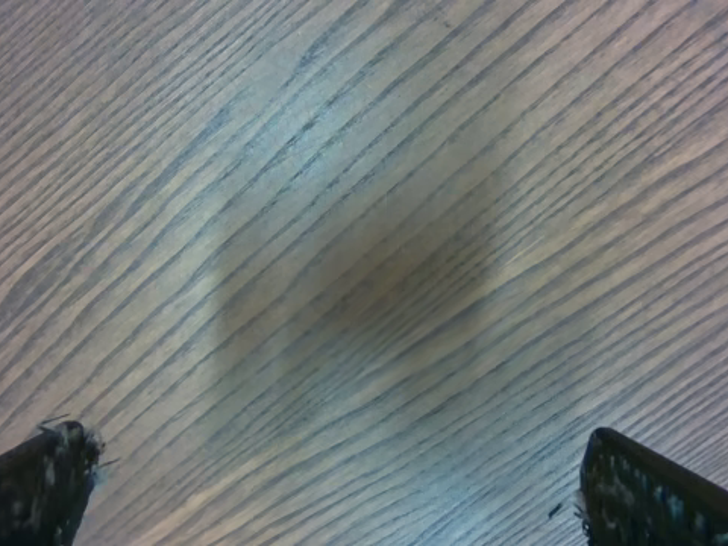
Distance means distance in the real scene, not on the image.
Can you estimate how far point (247,287) is from point (208,216)?
About 33 millimetres
Let me know the depth of point (338,511).
About 215 millimetres
Range to point (320,293)?
About 201 millimetres
Guess how far point (452,109) is from the lens.
About 192 millimetres
Estimate how far from the lens point (326,372) is.
About 206 millimetres
Distance of point (275,288) relative to point (326,372)?
About 41 millimetres
Please tell me the depth of point (247,287) as seen from the camera.
About 201 millimetres
